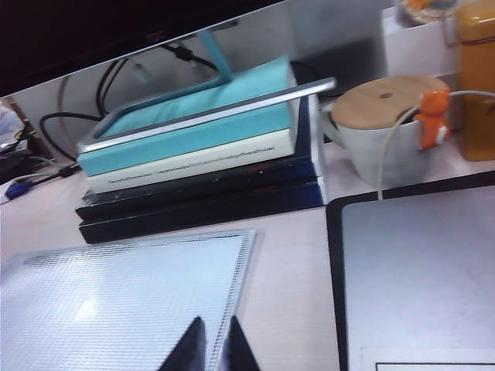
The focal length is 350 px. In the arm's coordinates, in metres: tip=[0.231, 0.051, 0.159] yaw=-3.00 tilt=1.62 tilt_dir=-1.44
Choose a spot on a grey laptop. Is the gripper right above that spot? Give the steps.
Grey laptop: at (418, 270)
Going straight down, the gripper lands: below the picture
Error right in the picture ≈ 0.084 m
Error up in the picture ≈ 0.111 m
Picture right, in the arm's axes = (cos(yaw), sin(yaw)) = (cos(-3.00), sin(-3.00)) = (-0.990, -0.141)
Picture up, in the arm's axes = (-sin(yaw), cos(yaw)) = (0.141, -0.990)
Move = error right × picture right + error up × picture up = 0.084 × (-0.990, -0.141) + 0.111 × (0.141, -0.990) = (-0.068, -0.122) m
New position = tip + move = (0.231, 0.051) + (-0.068, -0.122) = (0.163, -0.071) m
Length of the move = √((-0.068)² + (-0.122)²) = 0.140 m
Lined up (within 0.02 m)? 0.140 ≥ 0.02, so no
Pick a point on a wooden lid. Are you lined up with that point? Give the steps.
Wooden lid: at (377, 108)
Going straight down, the gripper lands: below the picture
Error right in the picture ≈ 0.106 m
Error up in the picture ≈ 0.249 m
Picture right, in the arm's axes = (cos(yaw), sin(yaw)) = (cos(-3.00), sin(-3.00)) = (-0.990, -0.141)
Picture up, in the arm's axes = (-sin(yaw), cos(yaw)) = (0.141, -0.990)
Move = error right × picture right + error up × picture up = 0.106 × (-0.990, -0.141) + 0.249 × (0.141, -0.990) = (-0.070, -0.261) m
New position = tip + move = (0.231, 0.051) + (-0.070, -0.261) = (0.161, -0.210) m
Length of the move = √((-0.070)² + (-0.261)²) = 0.270 m
Lined up (within 0.02 m)? 0.270 ≥ 0.02, so no
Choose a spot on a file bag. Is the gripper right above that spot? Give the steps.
File bag: at (116, 301)
Going straight down, the gripper lands: below the picture
Error right in the picture ≈ -0.170 m
Error up in the picture ≈ 0.167 m
Picture right, in the arm's axes = (cos(yaw), sin(yaw)) = (cos(-3.00), sin(-3.00)) = (-0.990, -0.141)
Picture up, in the arm's axes = (-sin(yaw), cos(yaw)) = (0.141, -0.990)
Move = error right × picture right + error up × picture up = -0.170 × (-0.990, -0.141) + 0.167 × (0.141, -0.990) = (0.192, -0.141) m
New position = tip + move = (0.231, 0.051) + (0.192, -0.141) = (0.423, -0.090) m
Length of the move = √(0.192² + (-0.141)²) = 0.238 m
Lined up (within 0.02 m)? 0.238 ≥ 0.02, so no
